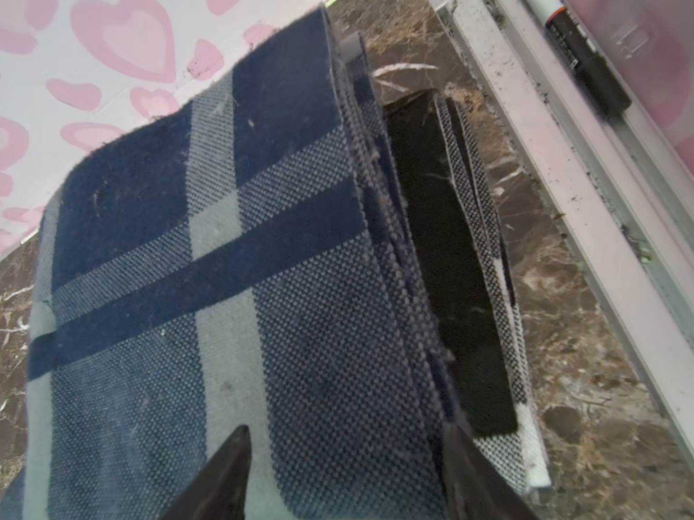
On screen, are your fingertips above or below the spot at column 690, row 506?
Above.

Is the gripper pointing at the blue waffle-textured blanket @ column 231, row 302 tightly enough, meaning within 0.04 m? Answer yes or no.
No.

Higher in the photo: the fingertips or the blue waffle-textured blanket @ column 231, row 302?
The blue waffle-textured blanket @ column 231, row 302.

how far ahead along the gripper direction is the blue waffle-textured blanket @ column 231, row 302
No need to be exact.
4 cm.

